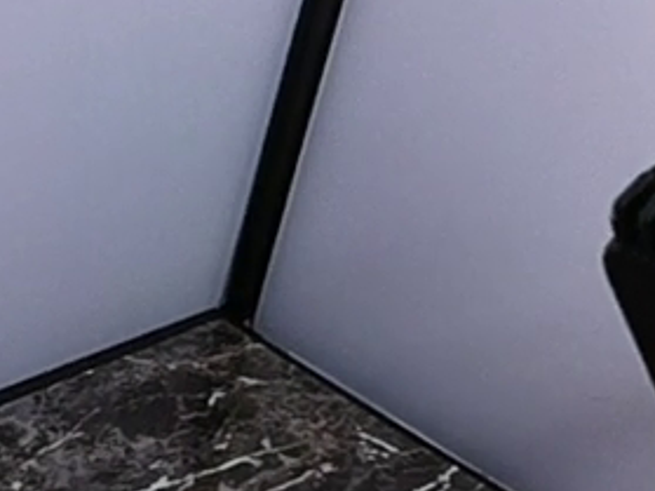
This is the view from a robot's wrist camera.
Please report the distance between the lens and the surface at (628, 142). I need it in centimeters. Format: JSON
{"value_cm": 65.7}
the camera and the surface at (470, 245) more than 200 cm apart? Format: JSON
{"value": false}
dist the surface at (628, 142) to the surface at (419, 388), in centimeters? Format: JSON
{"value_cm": 33.3}
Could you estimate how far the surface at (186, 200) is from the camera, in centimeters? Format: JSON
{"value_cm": 78.2}
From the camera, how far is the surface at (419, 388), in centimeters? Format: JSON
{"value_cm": 82.4}
